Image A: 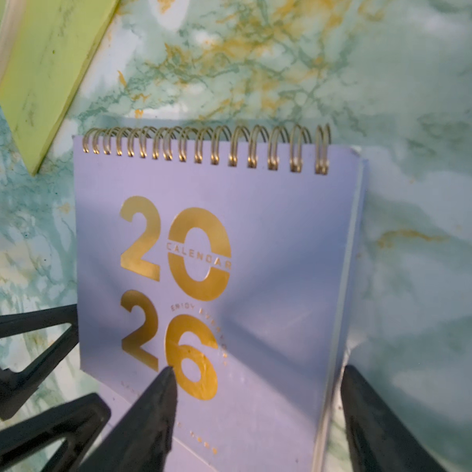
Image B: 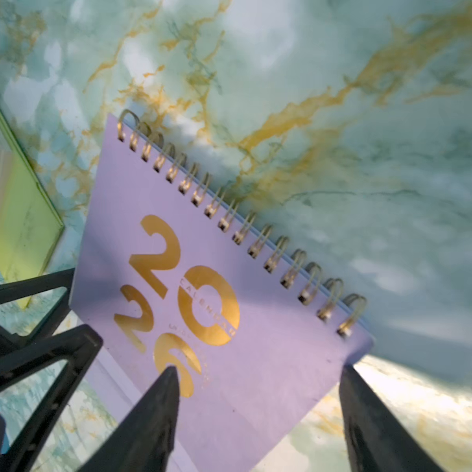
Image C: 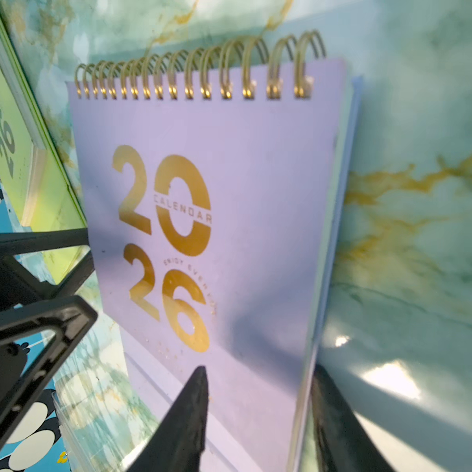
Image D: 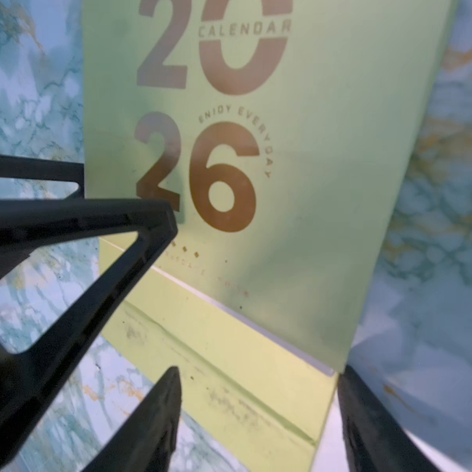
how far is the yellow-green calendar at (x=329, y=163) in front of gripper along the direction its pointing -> 0.8 inches
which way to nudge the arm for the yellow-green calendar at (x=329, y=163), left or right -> right
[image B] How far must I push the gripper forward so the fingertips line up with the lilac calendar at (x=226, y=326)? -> 1.1 inches
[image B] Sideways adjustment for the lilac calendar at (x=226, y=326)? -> left: 0.5 inches
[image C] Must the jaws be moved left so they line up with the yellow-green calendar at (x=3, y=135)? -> yes
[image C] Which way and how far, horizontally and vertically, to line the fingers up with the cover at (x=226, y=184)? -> left: 0.3 inches, up: 2.5 inches
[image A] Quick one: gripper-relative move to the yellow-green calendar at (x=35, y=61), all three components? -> left: 6.0 inches, up: 4.1 inches, forward: 5.8 inches
